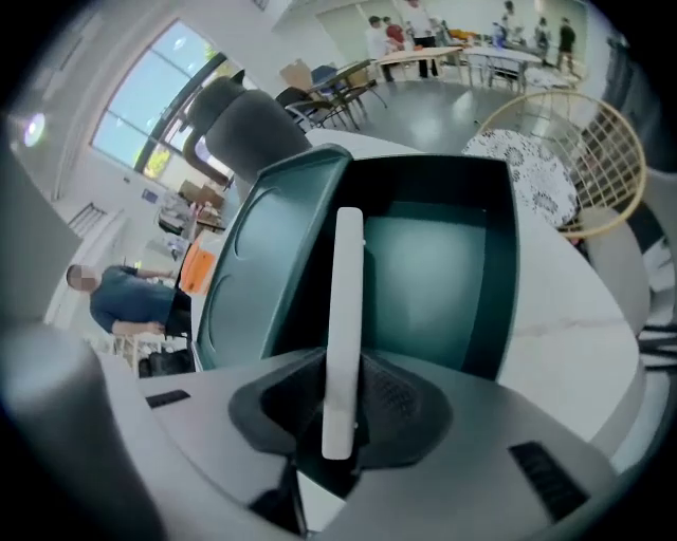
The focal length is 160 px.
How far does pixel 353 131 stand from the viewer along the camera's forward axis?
155.7 centimetres

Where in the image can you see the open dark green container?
[501, 264]

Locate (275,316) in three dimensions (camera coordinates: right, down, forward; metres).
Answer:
(-0.044, 0.030, 0.098)

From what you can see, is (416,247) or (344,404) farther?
(416,247)

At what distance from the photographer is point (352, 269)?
0.338 ft

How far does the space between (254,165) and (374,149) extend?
0.181 metres

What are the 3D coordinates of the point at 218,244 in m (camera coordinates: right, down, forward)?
(-0.317, -0.067, 0.346)

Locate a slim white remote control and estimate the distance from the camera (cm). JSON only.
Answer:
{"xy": [344, 308], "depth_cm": 9.7}

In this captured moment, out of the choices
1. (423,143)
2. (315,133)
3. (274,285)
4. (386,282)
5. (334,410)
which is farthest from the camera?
(423,143)

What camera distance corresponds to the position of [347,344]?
91 millimetres

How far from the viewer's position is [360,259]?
0.105m

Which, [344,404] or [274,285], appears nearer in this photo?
[344,404]

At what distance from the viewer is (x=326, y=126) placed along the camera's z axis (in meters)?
1.889

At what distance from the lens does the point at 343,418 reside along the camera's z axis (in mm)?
76

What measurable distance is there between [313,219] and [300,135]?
0.220 meters

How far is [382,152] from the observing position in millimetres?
187

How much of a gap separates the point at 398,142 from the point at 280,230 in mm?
1675

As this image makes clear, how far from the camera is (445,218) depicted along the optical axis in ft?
0.397

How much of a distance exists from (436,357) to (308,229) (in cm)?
13.0
